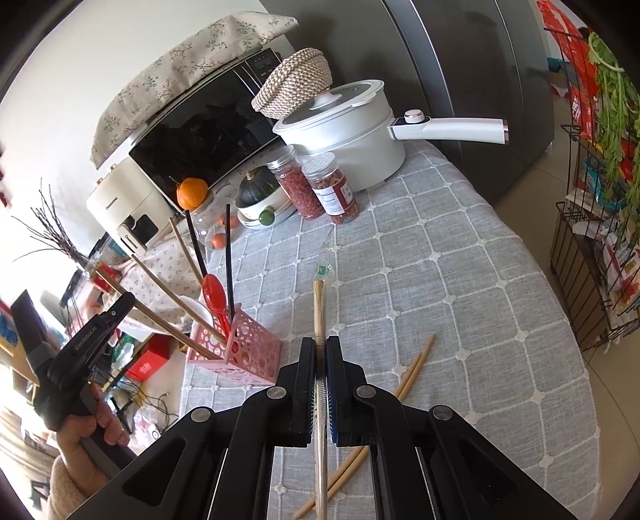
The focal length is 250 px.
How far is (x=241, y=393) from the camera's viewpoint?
1.040 feet

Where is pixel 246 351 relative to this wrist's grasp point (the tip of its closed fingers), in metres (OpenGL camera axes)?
(-0.089, -0.045, -0.141)

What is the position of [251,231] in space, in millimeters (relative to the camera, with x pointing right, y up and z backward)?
(-165, 119, -556)

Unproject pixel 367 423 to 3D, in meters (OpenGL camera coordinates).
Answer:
(0.015, -0.046, -0.070)

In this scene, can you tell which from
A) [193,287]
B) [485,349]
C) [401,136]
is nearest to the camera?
[485,349]

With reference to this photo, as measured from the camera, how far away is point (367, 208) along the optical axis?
1.368 ft

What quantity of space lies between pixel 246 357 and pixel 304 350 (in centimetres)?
18.6

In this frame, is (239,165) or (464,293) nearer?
(464,293)

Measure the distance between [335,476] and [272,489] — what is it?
0.291ft

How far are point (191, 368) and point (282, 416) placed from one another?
0.411m

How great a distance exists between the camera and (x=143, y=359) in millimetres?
878

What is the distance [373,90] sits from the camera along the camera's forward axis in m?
0.305

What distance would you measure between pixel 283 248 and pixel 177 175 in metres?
0.359

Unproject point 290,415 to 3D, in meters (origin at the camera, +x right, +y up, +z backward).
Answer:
(-0.011, -0.046, -0.075)

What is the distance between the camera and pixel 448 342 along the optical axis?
0.235m

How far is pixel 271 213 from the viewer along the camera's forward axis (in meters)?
0.442

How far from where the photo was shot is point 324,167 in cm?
33.8

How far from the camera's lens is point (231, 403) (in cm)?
31.4

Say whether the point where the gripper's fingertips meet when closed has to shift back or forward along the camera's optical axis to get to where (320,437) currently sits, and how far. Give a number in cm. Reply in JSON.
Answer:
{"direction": "back", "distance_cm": 1.9}

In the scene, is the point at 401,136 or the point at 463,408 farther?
the point at 401,136

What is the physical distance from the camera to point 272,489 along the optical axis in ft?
0.694

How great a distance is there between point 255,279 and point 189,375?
8.82 inches

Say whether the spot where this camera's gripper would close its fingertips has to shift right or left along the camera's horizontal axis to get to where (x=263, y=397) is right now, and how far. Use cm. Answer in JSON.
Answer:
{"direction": "left", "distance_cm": 2.1}

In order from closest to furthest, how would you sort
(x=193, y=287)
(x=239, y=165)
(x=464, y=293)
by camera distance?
(x=464, y=293), (x=239, y=165), (x=193, y=287)

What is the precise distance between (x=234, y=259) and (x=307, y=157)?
0.271 m

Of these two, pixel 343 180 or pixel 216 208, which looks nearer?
pixel 343 180

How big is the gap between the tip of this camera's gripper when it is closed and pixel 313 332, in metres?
0.200
